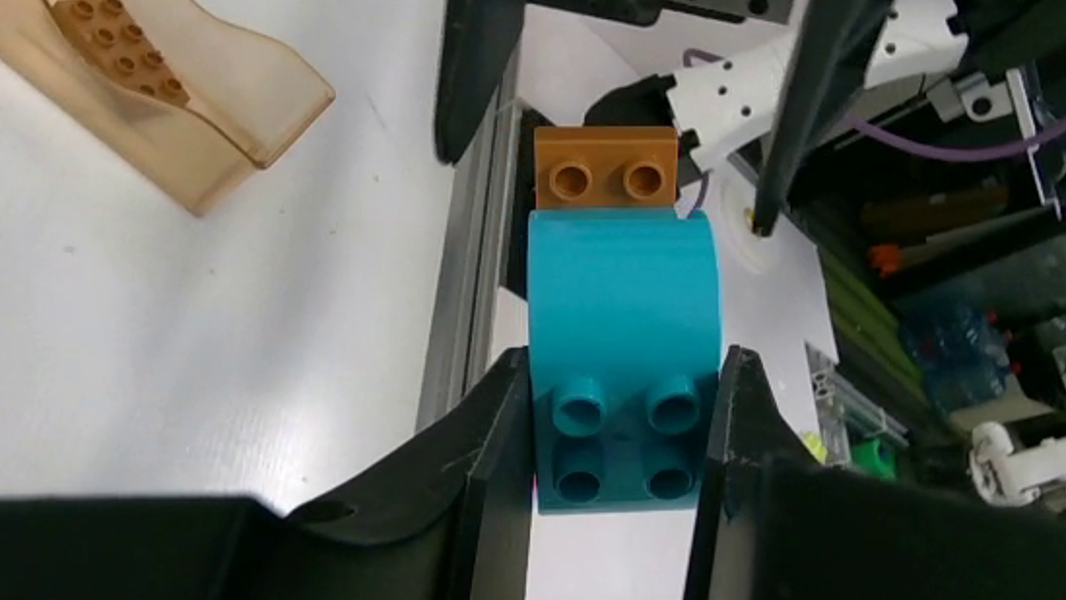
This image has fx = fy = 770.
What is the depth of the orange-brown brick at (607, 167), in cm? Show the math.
True size ≈ 3.1 cm
Opposite edges: (534, 167), (676, 167)
Size in pixels = 676 - 534 = 142 px
Distance = focal length × true size / size in pixels = 770 × 3.1 / 142 = 16.8 cm
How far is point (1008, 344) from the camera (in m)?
4.50
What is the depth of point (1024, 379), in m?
4.46
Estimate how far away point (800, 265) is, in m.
1.08
